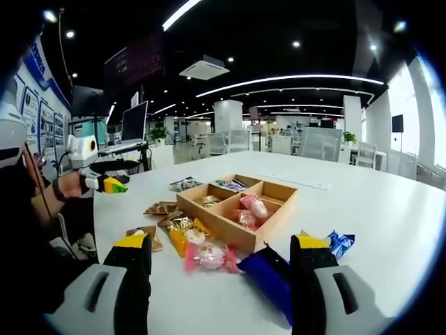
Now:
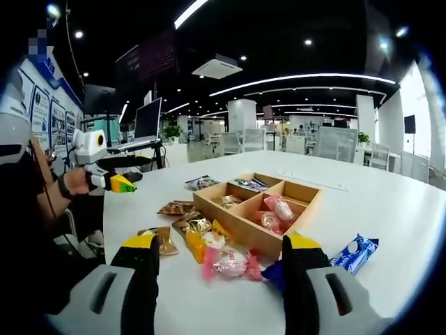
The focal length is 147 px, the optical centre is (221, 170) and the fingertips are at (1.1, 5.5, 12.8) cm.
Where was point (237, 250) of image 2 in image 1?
[215, 245]
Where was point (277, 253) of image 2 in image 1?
[251, 247]
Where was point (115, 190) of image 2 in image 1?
[108, 191]
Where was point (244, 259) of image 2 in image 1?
[222, 253]
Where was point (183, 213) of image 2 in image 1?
[167, 213]
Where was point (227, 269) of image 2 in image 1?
[206, 262]
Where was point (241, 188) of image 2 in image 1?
[221, 188]
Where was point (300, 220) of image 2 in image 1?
[273, 218]
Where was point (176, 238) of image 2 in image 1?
[161, 236]
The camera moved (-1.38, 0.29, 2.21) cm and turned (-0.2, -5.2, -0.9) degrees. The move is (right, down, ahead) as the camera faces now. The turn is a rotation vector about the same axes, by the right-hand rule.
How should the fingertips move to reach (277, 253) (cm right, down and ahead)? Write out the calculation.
Same point in image 1: (251, 247)
Lens distortion: too large to triangulate
Depth by eye ≈ 15.5 cm
Right of the camera ≈ 7.1 cm
Down from the camera ≈ 10.6 cm
From the fingertips = (right, down, depth) − fingertips = (7.1, 10.6, 15.5) − (1.1, 5.5, 12.8) = (6.0, 5.1, 2.7) cm
Between the fingers? no
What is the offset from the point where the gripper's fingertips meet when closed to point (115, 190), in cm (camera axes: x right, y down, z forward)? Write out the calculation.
Same point in image 1: (108, 191)
Lens distortion: too large to triangulate
Depth by eye ≈ 20.7 cm
Right of the camera ≈ -18.6 cm
Down from the camera ≈ 3.5 cm
From the fingertips = (right, down, depth) − fingertips = (-18.6, 3.5, 20.7) − (1.1, 5.5, 12.8) = (-19.7, -2.0, 7.9) cm
Between the fingers? no
